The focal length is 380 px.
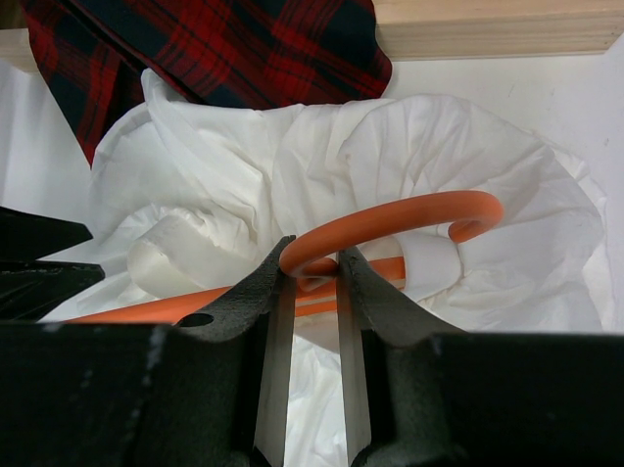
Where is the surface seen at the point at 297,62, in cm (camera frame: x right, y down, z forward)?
(-1.3, -13.4, 29.1)

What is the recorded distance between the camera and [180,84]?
0.228 meters

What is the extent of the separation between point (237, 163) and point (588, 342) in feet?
0.878

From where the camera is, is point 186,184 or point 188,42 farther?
point 186,184

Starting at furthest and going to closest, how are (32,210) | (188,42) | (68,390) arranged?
(32,210) > (188,42) > (68,390)

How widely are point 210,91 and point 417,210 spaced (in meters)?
0.177

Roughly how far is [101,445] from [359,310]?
2.43 inches

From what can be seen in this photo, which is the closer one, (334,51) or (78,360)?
(78,360)

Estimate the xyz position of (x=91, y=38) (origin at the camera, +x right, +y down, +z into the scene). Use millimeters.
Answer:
(-189, -167, 320)

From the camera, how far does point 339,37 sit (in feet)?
0.928

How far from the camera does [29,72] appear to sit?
424mm

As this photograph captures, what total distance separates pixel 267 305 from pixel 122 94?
0.343m

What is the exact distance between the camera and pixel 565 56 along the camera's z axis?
0.311 metres

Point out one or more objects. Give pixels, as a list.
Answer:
- orange hanger (390, 219)

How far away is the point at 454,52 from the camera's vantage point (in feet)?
1.013

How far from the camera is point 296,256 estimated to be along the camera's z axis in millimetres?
115

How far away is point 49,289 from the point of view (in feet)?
0.790

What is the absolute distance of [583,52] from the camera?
0.996ft
